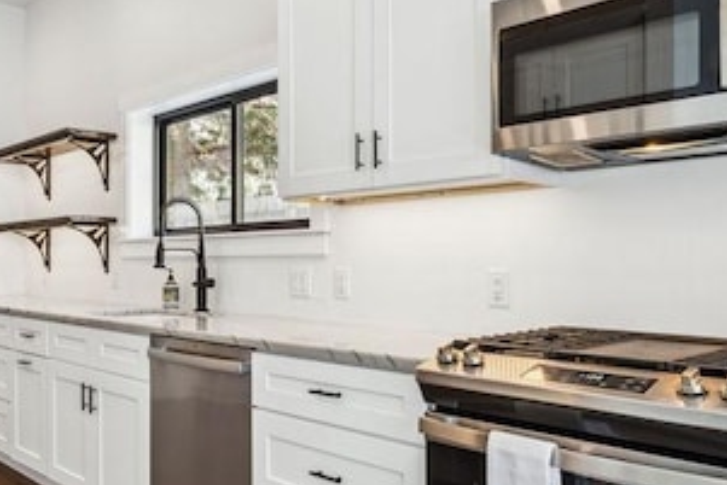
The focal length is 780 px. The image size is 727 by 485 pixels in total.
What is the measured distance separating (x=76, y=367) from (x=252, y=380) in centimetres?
127

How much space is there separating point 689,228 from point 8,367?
3.30 meters

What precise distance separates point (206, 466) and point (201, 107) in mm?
1934

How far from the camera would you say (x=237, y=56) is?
3395mm

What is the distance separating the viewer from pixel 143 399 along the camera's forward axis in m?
2.86

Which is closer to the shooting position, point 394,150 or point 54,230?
point 394,150

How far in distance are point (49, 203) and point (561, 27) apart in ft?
13.0

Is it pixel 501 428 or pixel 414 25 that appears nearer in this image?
pixel 501 428

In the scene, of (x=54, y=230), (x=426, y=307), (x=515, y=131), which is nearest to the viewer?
(x=515, y=131)

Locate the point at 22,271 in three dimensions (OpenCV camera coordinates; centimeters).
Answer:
(-242, 21, 525)

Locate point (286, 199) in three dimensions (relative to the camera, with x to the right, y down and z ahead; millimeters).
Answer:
(-278, -150, 2712)

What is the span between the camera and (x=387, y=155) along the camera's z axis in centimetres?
237

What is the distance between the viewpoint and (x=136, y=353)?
2.89 metres

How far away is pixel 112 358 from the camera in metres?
3.03

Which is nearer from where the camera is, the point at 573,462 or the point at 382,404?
the point at 573,462

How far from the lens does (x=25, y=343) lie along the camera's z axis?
3716 millimetres

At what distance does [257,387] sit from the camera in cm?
239

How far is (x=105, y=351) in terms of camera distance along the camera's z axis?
3.08 m

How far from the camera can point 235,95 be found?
3619 millimetres

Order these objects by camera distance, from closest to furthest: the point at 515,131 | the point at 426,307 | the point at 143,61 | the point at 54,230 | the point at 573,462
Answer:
the point at 573,462, the point at 515,131, the point at 426,307, the point at 143,61, the point at 54,230

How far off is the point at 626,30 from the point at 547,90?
219 mm

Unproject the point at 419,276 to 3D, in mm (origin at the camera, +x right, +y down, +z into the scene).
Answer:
(177, 117, 2640)

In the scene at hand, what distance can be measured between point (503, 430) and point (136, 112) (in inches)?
121
